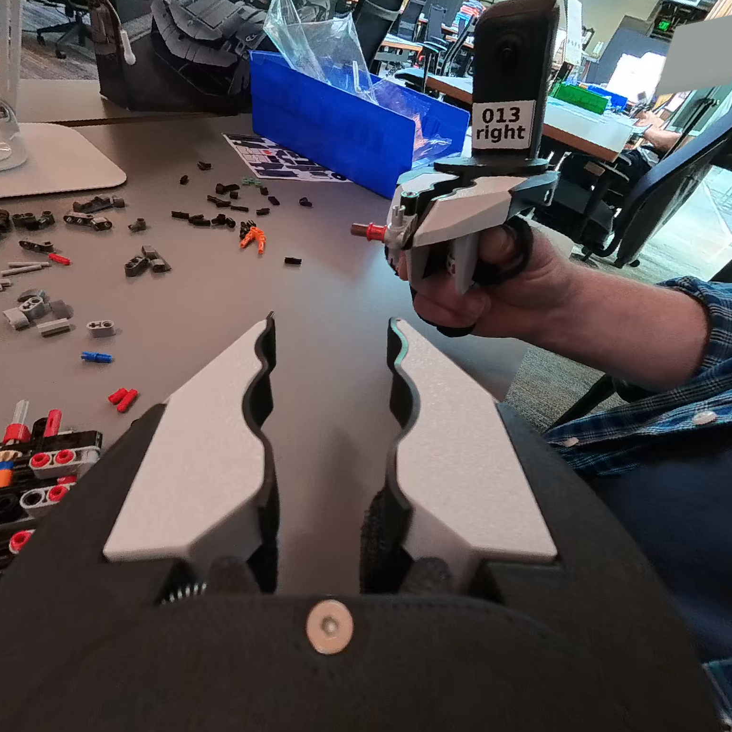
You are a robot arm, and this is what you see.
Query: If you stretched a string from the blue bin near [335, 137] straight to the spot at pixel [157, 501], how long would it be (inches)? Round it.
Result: About 23 inches, straight-line.
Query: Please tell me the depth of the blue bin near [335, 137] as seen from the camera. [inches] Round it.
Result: Looks like 21 inches.
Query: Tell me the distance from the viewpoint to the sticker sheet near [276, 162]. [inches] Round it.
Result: That's 21 inches.
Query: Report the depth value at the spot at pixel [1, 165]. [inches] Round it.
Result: Roughly 13 inches from the viewpoint.
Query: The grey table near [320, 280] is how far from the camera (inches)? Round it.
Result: It's about 14 inches away.
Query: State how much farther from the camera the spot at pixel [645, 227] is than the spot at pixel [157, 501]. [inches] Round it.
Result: My estimate is 93 inches.
